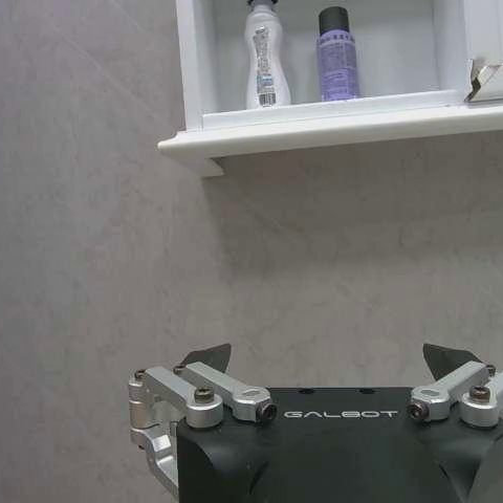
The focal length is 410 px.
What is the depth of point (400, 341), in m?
0.505
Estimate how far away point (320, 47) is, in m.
0.459
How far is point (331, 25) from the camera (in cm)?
45.3
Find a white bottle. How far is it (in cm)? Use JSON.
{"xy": [268, 88], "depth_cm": 44.6}
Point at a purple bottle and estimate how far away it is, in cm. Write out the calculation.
Pixel: (336, 46)
Edge pixels: (317, 55), (355, 51)
Size in pixels = √((355 − 317)² + (55 − 51)²) = 38 px
Physical size ≈ 4.2 cm
Depth = focal length × physical size ÷ size in pixels = 410 × 4.2 ÷ 38 = 45.3 cm
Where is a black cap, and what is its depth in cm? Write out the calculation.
Pixel: (333, 18)
Edge pixels: (318, 21), (348, 18)
Size in pixels = √((348 − 318)² + (21 − 18)²) = 30 px
Physical size ≈ 3.3 cm
Depth = focal length × physical size ÷ size in pixels = 410 × 3.3 ÷ 30 = 45.1 cm
